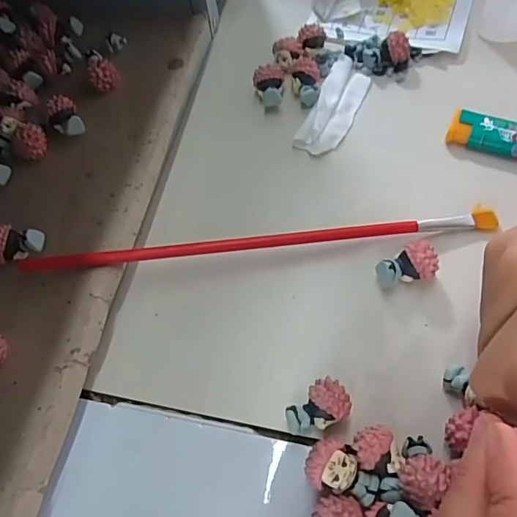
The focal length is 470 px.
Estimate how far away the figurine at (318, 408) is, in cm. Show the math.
Edge pixels: (287, 426), (347, 392)
Real size across the line of sight ≈ 3.0 cm
Apparent size = √((347 - 287)² + (426 - 392)²) = 69 px
Distance = focal length × real size / apparent size = 470 × 3.0 / 69 = 20.4 cm
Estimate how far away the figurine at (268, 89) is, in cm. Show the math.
Edge pixels: (268, 63), (268, 110)
Real size across the line of sight ≈ 3.0 cm
Apparent size = 110 - 63 = 47 px
Distance = focal length × real size / apparent size = 470 × 3.0 / 47 = 30.0 cm
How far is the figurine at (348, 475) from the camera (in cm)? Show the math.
Edge pixels: (305, 474), (397, 474)
Real size across the line of sight ≈ 3.8 cm
Apparent size = 397 - 305 = 92 px
Distance = focal length × real size / apparent size = 470 × 3.8 / 92 = 19.4 cm
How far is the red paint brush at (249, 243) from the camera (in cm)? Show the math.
Edge pixels: (21, 262), (498, 216)
Real size across the line of sight ≈ 25.1 cm
Apparent size = √((498 - 21)² + (262 - 216)²) = 479 px
Distance = focal length × real size / apparent size = 470 × 25.1 / 479 = 24.6 cm
